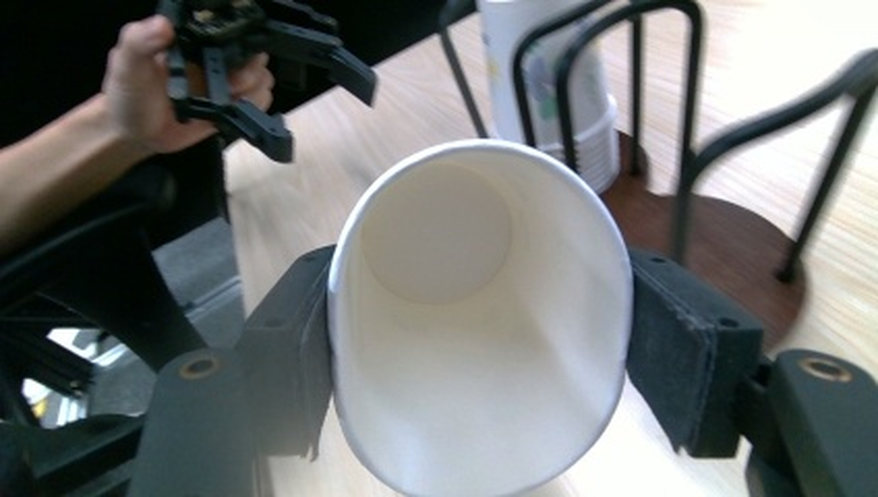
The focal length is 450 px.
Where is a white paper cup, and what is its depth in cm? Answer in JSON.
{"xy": [479, 274], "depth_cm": 15.4}
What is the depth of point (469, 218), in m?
0.140
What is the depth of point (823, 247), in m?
0.221
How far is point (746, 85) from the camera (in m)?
0.316
